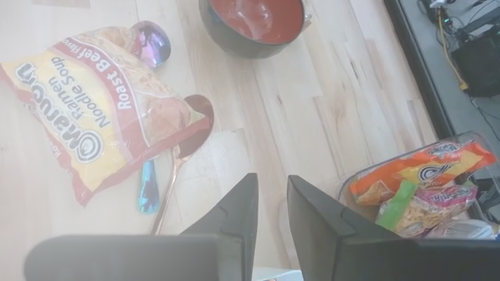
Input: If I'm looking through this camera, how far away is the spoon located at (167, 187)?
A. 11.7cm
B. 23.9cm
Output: B.
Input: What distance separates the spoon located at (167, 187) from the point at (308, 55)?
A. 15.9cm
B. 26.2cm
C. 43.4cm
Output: B.
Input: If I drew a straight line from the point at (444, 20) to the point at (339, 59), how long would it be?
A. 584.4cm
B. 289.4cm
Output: B.
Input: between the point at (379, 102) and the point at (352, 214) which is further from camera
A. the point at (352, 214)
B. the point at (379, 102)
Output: B.
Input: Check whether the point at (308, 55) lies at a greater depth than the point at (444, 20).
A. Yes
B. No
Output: B.
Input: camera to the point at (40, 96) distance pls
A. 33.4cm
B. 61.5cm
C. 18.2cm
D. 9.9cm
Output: C.
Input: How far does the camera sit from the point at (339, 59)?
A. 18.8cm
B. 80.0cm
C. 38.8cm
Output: C.
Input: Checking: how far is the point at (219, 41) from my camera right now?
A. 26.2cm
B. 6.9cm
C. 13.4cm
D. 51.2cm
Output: A.
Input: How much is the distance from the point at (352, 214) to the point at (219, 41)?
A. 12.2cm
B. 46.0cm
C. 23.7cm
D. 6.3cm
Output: C.
